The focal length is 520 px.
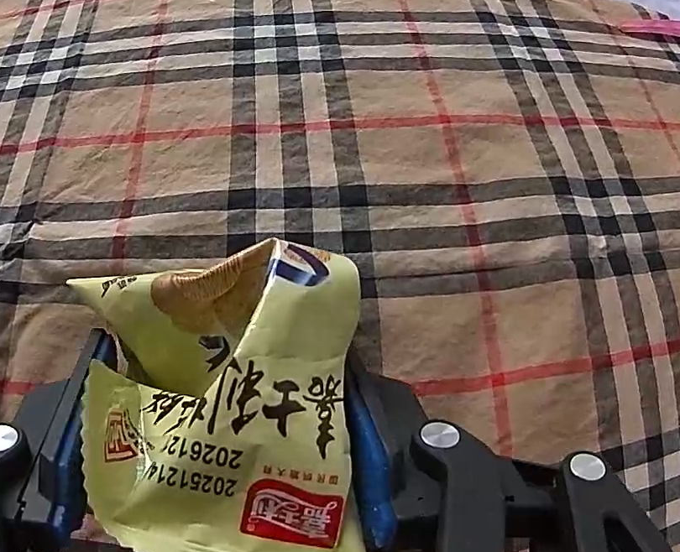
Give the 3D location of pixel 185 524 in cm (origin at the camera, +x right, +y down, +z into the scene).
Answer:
(-2.5, 4.5, 8.2)

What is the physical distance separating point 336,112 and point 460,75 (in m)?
0.05

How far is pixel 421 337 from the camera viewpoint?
135 millimetres

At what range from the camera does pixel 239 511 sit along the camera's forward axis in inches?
3.29

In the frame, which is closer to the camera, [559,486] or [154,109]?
[559,486]

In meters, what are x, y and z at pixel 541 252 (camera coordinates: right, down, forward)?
(0.061, -0.005, 0.148)

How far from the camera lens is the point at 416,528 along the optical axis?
72mm

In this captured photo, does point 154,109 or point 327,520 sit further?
point 154,109

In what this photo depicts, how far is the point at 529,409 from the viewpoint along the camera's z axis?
5.09 inches

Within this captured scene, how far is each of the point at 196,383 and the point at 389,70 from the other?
0.422 ft

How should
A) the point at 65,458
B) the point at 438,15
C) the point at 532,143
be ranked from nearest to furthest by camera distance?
the point at 65,458, the point at 532,143, the point at 438,15

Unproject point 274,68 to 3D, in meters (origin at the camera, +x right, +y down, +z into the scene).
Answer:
(-0.022, -0.073, 0.172)

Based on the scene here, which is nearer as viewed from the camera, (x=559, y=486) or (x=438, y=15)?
(x=559, y=486)

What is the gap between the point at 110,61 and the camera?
0.557ft

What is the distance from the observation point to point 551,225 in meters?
0.15

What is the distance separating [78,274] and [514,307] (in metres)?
0.12

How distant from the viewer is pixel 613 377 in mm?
134

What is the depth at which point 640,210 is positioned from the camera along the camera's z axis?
0.16 metres

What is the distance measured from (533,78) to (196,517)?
0.593 ft

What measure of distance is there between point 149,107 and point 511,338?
137mm

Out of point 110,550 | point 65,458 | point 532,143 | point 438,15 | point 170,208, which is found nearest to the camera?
point 65,458

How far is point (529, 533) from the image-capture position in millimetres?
77

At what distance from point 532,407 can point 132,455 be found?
9.9 centimetres
